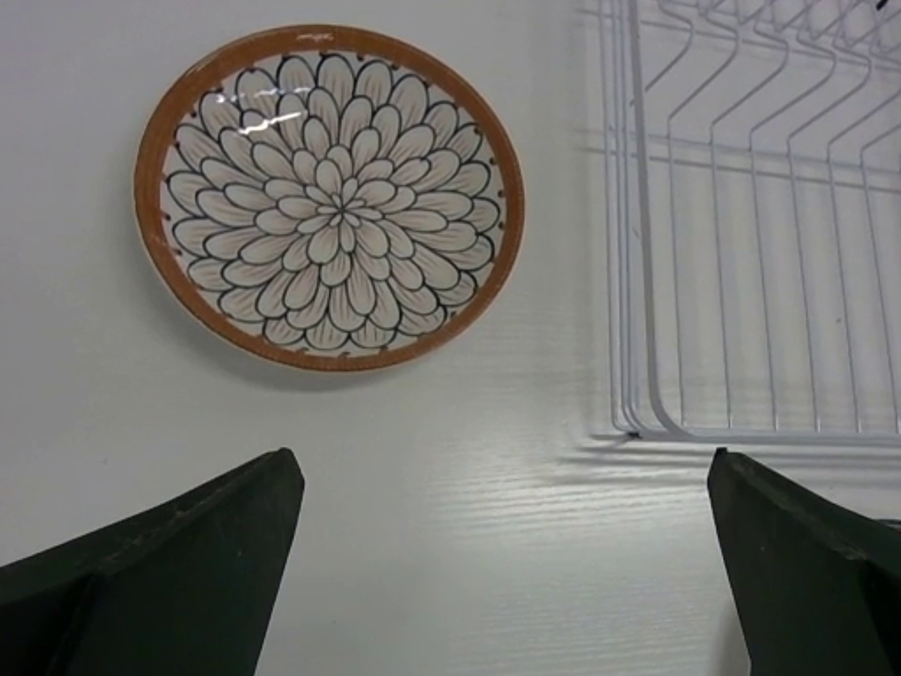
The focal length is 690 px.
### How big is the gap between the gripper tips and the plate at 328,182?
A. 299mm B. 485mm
A

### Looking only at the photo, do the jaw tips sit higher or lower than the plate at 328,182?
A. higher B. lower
B

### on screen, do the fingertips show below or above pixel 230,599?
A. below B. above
B

